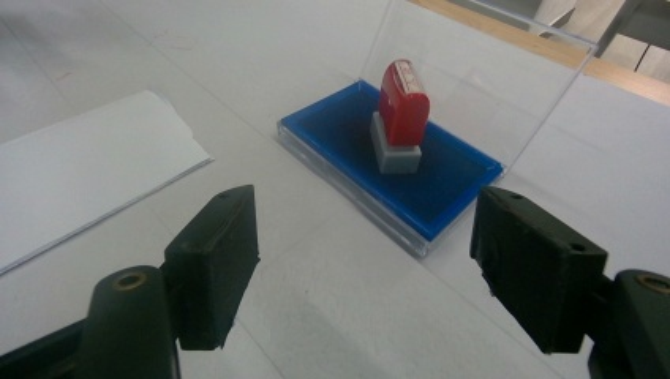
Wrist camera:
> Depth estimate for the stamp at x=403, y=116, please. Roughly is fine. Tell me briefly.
Estimated at 7 in.
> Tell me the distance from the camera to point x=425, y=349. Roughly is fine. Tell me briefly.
Roughly 6 in.
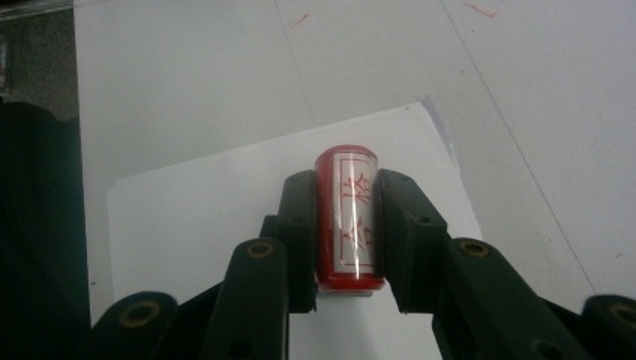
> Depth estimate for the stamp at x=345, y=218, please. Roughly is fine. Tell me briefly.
Estimated at 4 in.
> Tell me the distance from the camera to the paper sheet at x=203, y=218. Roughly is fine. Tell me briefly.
Roughly 5 in.
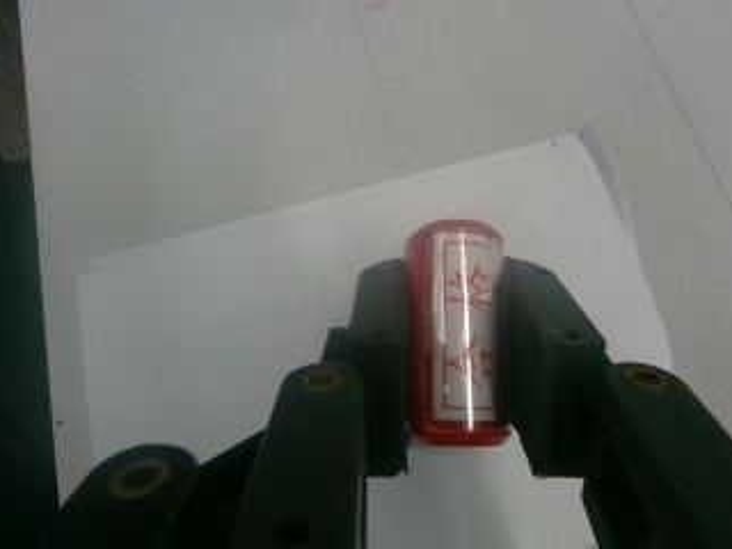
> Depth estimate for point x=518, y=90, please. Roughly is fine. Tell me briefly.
Estimated at 6 in.
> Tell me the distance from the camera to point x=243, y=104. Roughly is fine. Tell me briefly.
Roughly 6 in.
